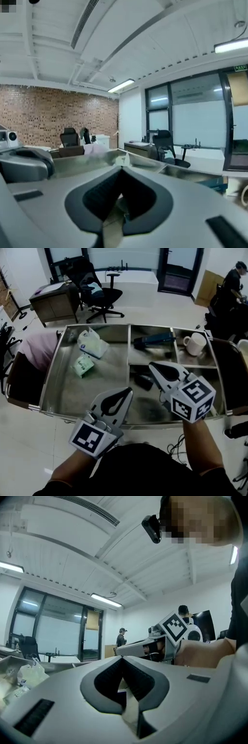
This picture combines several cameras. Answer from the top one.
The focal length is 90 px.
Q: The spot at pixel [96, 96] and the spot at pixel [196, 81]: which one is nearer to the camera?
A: spot at pixel [196, 81]
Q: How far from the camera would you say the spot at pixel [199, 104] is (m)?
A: 2.11
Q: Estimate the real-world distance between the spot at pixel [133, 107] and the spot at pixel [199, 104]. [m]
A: 2.36
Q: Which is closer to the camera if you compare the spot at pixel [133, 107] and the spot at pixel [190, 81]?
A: spot at pixel [190, 81]
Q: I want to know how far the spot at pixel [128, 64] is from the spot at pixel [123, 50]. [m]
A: 0.79
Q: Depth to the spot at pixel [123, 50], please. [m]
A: 1.50
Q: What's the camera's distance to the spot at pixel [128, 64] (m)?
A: 2.26
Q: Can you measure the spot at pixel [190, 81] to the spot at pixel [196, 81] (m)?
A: 0.16
